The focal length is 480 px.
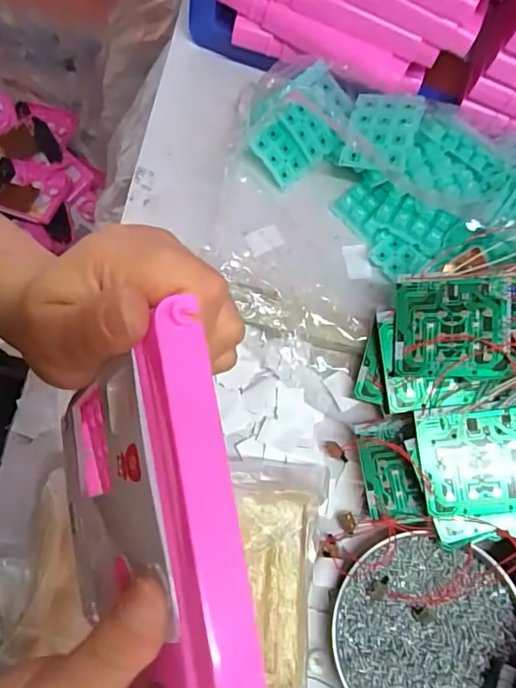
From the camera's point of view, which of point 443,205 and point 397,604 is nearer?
point 397,604

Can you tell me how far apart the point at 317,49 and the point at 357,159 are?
9.4cm

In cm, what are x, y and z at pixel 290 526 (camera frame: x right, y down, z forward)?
(2.2, 12.5, 31.6)

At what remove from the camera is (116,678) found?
0.14 m

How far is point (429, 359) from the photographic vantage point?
0.35 meters

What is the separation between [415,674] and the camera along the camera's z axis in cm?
30.7

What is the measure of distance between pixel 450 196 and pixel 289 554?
11.61 inches

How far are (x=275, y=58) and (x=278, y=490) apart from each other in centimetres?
36.0

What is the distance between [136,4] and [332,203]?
2.253 feet

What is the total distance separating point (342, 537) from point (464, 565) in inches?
3.43

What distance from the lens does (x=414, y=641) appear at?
1.044ft

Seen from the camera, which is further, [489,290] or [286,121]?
[286,121]

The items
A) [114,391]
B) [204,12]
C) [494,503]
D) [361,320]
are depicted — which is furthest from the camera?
[204,12]

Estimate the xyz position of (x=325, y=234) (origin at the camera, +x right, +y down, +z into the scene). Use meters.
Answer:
(0.053, -0.086, 0.424)

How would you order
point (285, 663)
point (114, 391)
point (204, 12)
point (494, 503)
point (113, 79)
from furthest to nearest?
point (113, 79) > point (204, 12) > point (494, 503) > point (285, 663) > point (114, 391)

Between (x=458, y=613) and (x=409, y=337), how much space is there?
19.8cm

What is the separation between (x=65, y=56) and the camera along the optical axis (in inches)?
46.08

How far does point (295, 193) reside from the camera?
43.2 centimetres

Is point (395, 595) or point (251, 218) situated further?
point (251, 218)

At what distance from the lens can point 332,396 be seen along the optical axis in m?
0.38

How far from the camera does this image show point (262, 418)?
366 millimetres

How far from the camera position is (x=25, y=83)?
1178mm

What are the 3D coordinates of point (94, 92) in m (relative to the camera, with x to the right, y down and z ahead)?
(-0.384, -0.569, 1.203)
